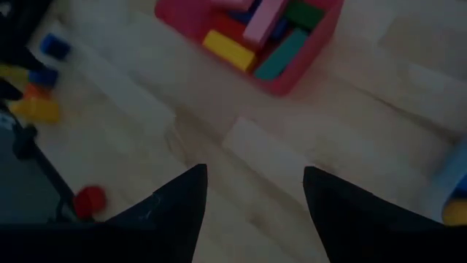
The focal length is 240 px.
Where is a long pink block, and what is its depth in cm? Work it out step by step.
Pixel: (268, 13)
Endpoints: (255, 13), (275, 25)
Size in pixels = sqrt((275 - 255)**2 + (25 - 13)**2) = 23 px
Real size ~ 2.7 cm
Depth = focal length * real size / size in pixels = 240 * 2.7 / 23 = 28.2 cm
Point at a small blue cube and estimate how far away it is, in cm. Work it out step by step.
Pixel: (55, 47)
Endpoints: (50, 55), (60, 40)
Size in pixels = sqrt((60 - 50)**2 + (55 - 40)**2) = 18 px
Real size ~ 3.2 cm
Depth = focal length * real size / size in pixels = 240 * 3.2 / 18 = 42.7 cm
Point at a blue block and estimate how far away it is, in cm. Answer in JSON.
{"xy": [44, 77], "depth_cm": 41.2}
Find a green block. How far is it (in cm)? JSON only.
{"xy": [271, 68], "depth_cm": 26.5}
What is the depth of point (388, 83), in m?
0.237
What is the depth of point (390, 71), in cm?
23.9
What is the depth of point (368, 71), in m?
0.246
